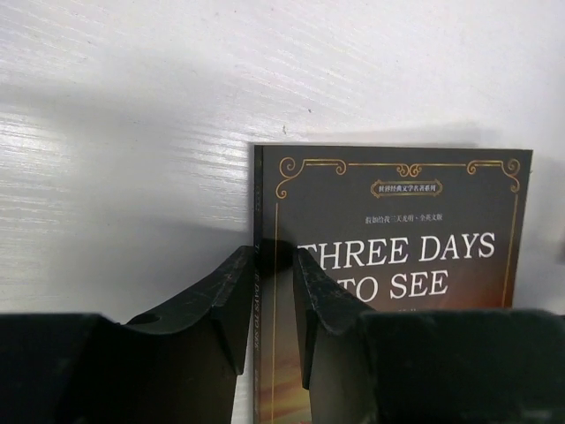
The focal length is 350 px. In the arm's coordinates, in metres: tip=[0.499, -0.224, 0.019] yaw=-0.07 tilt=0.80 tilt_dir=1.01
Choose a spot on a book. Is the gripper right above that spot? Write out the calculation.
Book: pixel (424, 203)
Spot straight below the gripper: (271, 254)
Error right in the image ≈ 0.073 m
Error up in the image ≈ 0.018 m
Image right, in the arm's axes = (cos(yaw), sin(yaw)) = (cos(-0.07), sin(-0.07)) = (0.998, -0.070)
Image up, in the arm's axes = (-sin(yaw), cos(yaw)) = (0.070, 0.998)
Move = error right · image right + error up · image up = 0.073 · (0.998, -0.070) + 0.018 · (0.070, 0.998) = (0.074, 0.013) m
Target = tip + move = (0.499, -0.224) + (0.074, 0.013) = (0.573, -0.211) m
Length of the move = √(0.074² + 0.013²) = 0.075 m
Lined up (within 0.02 m)? 0.075 ≥ 0.02, so no
